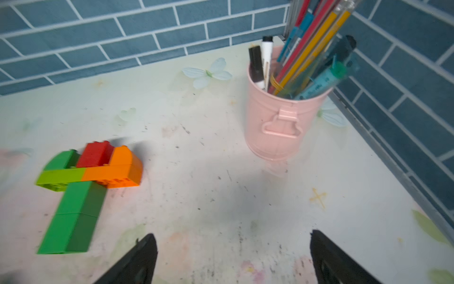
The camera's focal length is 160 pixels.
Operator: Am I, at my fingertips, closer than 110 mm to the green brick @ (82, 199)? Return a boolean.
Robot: False
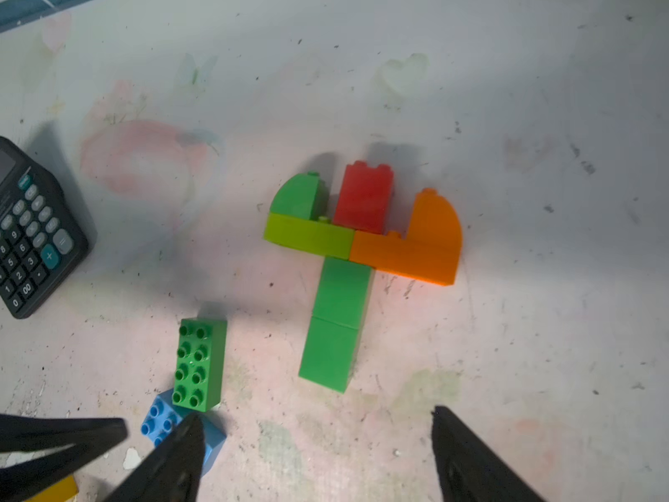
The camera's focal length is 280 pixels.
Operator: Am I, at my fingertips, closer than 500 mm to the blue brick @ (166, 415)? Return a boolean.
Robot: True
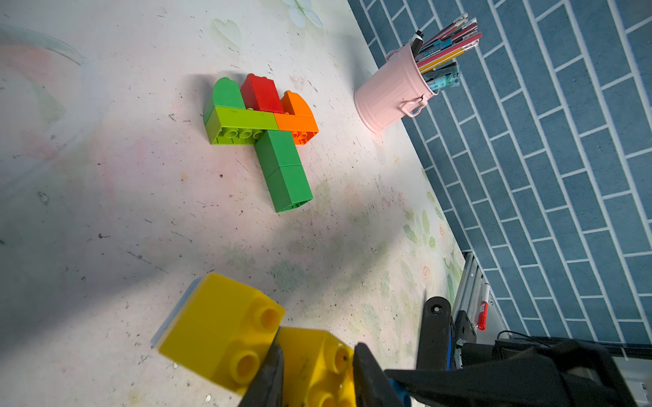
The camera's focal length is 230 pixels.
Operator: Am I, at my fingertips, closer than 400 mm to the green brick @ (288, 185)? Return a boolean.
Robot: True
